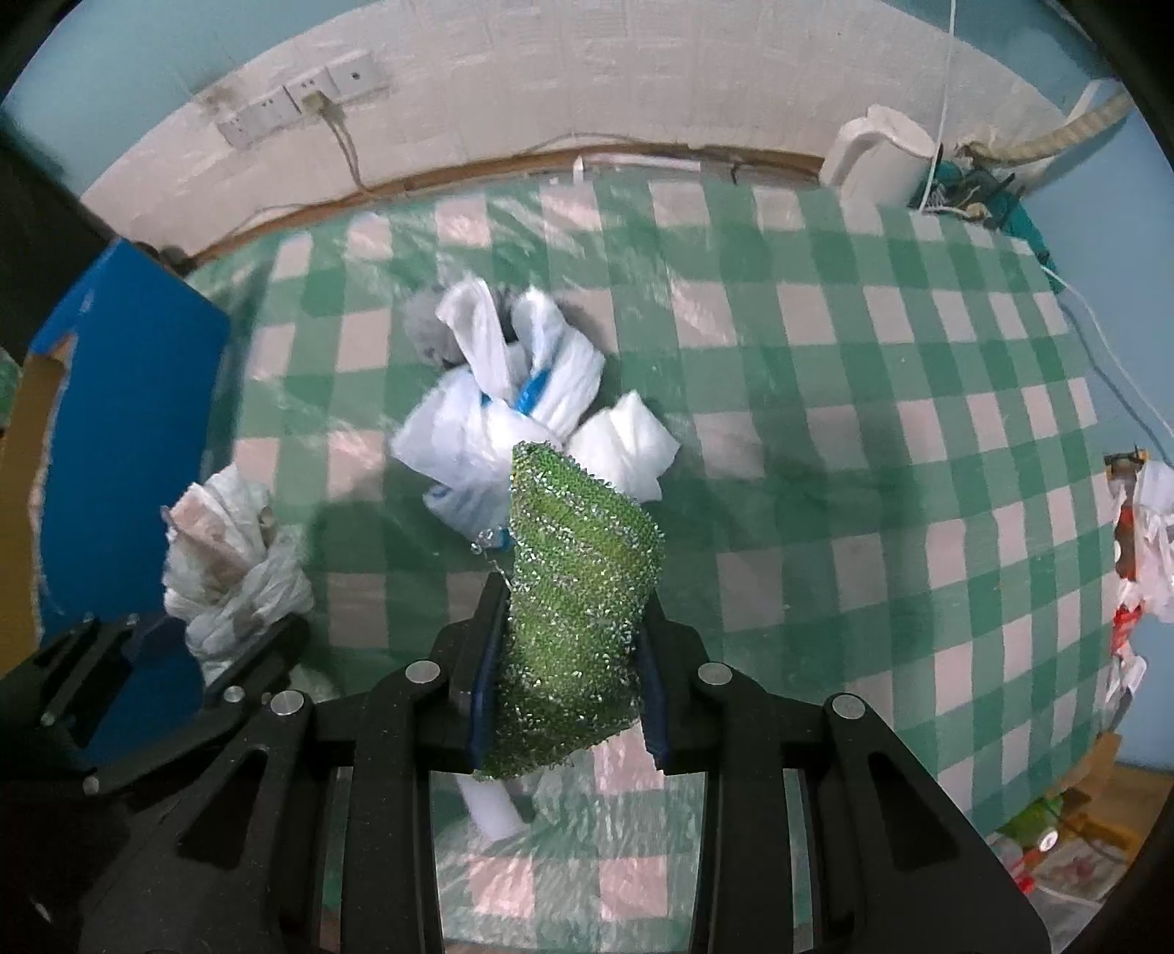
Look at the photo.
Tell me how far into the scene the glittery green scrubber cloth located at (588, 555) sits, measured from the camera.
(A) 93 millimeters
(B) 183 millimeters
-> (A) 93 millimeters
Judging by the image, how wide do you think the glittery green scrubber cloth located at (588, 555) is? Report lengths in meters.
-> 0.028 meters
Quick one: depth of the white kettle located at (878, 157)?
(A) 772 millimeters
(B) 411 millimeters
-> (B) 411 millimeters
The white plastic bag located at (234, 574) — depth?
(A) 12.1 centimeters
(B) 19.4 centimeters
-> (A) 12.1 centimeters
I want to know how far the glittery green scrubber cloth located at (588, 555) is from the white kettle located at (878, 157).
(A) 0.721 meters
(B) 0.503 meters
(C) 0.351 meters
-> (A) 0.721 meters
